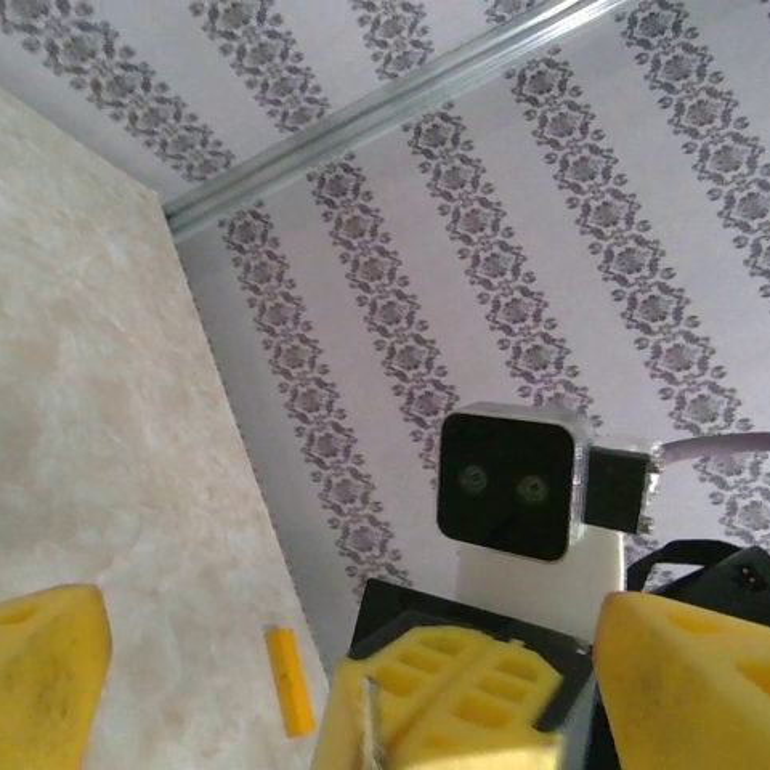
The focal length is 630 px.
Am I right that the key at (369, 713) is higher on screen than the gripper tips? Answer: No
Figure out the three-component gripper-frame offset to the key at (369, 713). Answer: Right: 0.00 m; down: 0.04 m; forward: 0.01 m
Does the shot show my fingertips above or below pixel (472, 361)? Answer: Below
